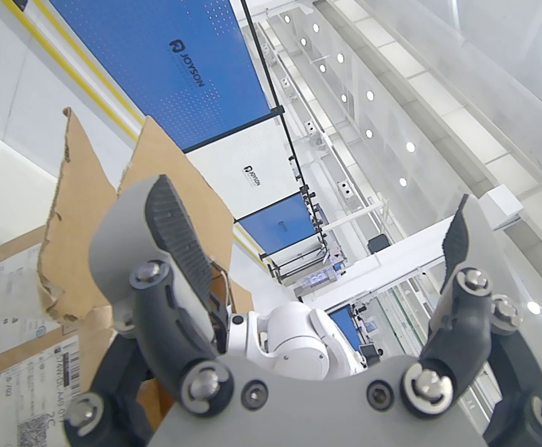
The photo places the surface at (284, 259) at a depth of 19 ft.
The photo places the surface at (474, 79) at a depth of 22 ft.
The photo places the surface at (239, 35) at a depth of 7 ft.
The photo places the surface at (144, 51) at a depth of 7 ft.
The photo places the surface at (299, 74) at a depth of 33 ft.
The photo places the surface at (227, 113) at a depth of 8 ft.
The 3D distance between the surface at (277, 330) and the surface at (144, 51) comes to 7 ft.
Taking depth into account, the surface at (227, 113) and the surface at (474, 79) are 25 ft apart.
